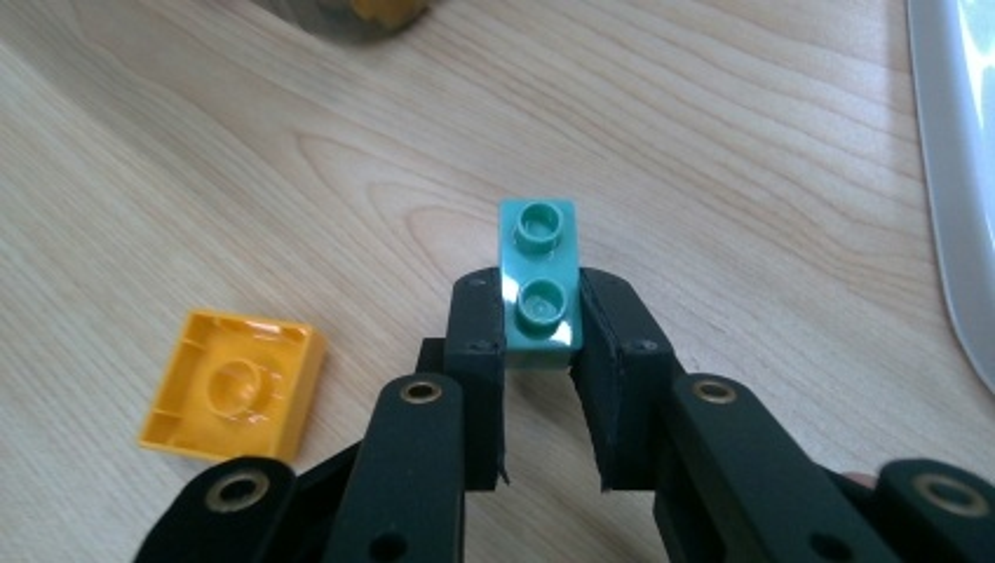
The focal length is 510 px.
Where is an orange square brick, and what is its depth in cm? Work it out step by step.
Location: (235, 385)
Opposite edges: (165, 374), (312, 403)
Size in the image = √((312 − 165)² + (403 − 374)²) = 150 px
Physical size ≈ 3.3 cm
Depth = focal length × physical size / size in the image = 510 × 3.3 / 150 = 11.2 cm
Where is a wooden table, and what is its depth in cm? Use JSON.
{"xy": [726, 177], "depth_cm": 13.5}
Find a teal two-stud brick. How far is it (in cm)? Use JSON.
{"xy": [538, 282], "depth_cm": 8.9}
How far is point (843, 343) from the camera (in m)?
0.12
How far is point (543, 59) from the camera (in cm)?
15.7
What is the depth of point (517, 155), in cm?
14.4
